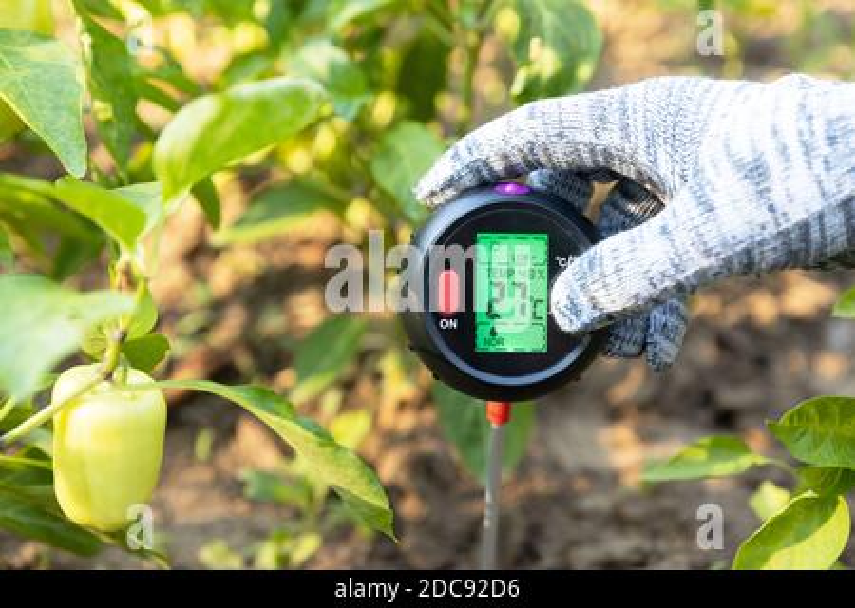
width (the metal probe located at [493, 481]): 5 millimeters.
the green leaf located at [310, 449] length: 82 millimeters.
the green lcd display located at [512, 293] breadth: 24 millimeters.
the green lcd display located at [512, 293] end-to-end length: 40 millimeters.
